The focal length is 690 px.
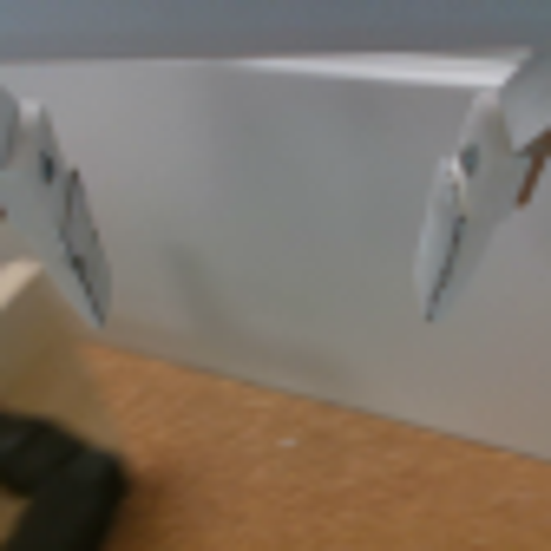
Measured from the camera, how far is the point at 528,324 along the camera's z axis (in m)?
0.351

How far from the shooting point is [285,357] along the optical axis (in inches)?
17.61

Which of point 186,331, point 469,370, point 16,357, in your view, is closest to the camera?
point 16,357

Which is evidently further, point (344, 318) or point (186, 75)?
point (344, 318)

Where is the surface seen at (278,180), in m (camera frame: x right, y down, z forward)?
(-0.004, -0.048, 0.346)

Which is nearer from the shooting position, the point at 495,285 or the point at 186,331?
the point at 495,285

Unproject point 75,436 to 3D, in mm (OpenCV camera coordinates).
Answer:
(-84, 64, 277)

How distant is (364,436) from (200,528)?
116 millimetres

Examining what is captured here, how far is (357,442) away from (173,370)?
0.466 feet

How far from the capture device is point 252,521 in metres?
0.415

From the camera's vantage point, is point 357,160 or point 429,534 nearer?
point 357,160

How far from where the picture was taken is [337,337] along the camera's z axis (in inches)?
16.29

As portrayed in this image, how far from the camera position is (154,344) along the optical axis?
49.4 cm

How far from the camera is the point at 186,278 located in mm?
429

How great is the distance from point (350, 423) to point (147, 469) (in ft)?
0.442

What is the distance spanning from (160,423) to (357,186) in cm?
23.1

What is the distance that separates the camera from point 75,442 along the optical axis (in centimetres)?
27.3

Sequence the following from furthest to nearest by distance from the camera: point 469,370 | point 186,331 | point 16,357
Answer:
1. point 186,331
2. point 469,370
3. point 16,357

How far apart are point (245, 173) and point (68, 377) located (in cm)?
13.7

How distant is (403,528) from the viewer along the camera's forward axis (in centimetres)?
40.4

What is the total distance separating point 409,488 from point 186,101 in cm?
26.0

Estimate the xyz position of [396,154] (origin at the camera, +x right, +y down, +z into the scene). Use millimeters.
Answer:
(49, -55, 310)

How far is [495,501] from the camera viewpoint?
40.9 centimetres
